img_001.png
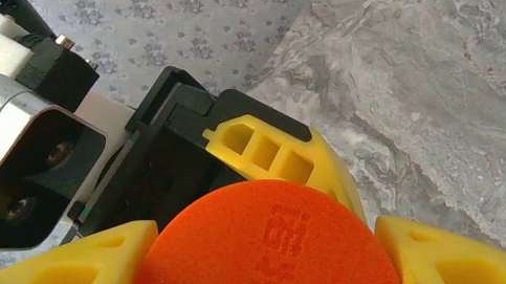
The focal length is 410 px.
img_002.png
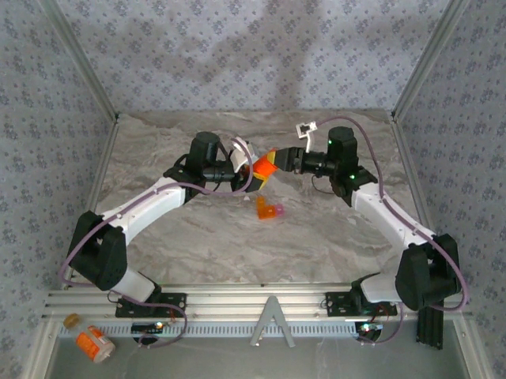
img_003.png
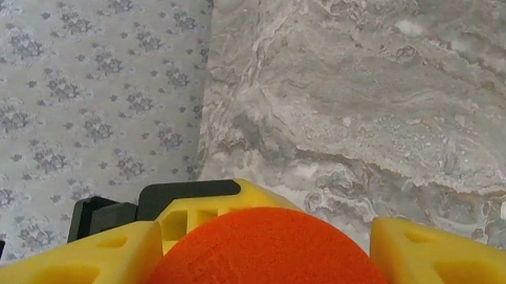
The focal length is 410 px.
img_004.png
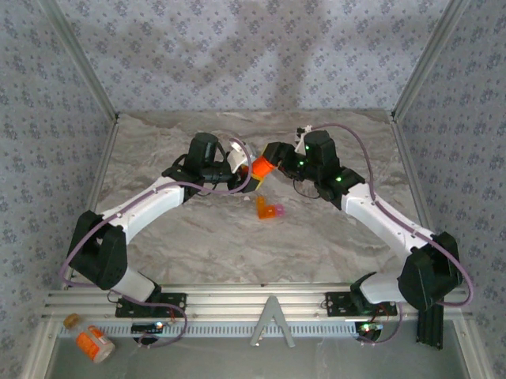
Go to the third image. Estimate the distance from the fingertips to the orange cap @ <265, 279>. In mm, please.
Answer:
21 millimetres in a straight line.
